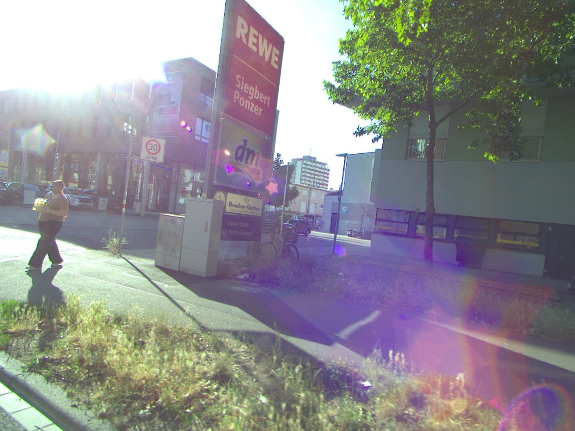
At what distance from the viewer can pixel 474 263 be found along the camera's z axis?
54.4 ft

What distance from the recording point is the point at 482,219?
17545 millimetres

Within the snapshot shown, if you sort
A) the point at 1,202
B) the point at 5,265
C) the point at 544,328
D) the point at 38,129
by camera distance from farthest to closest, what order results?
the point at 38,129, the point at 1,202, the point at 5,265, the point at 544,328

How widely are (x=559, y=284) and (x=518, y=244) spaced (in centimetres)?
264

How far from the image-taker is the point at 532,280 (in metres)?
14.6

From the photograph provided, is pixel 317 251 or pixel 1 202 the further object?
pixel 1 202

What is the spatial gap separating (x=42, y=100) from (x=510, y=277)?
48.1m

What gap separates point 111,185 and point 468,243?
32.7m

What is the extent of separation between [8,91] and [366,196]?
159ft

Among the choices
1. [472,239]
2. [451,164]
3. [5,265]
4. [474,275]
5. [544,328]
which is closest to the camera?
[544,328]

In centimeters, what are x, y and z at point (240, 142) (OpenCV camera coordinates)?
(-114, -170, 860)

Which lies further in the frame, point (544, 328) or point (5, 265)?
point (5, 265)

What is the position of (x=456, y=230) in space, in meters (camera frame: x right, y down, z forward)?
(8.62, 0.76, 18.05)

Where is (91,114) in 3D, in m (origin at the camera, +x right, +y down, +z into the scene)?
(-19.55, -9.66, 35.70)

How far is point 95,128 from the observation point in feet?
117

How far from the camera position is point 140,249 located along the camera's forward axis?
11249 mm

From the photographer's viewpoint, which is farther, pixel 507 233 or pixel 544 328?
pixel 507 233

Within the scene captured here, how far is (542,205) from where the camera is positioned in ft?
53.0

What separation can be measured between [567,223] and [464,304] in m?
13.2

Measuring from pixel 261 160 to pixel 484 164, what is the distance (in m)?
13.2

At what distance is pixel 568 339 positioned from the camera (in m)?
5.13

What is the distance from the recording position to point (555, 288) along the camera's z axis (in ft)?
42.4

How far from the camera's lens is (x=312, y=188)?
7542 cm
